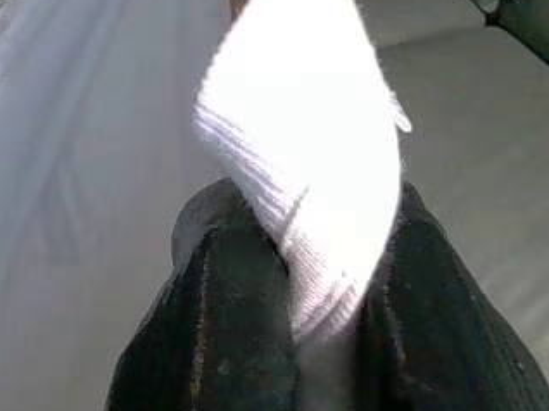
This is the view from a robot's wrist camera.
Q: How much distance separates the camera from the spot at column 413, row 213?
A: I'd estimate 7.2 cm.
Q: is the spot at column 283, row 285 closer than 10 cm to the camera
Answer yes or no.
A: Yes
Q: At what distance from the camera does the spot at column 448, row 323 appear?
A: Depth: 6.3 cm.
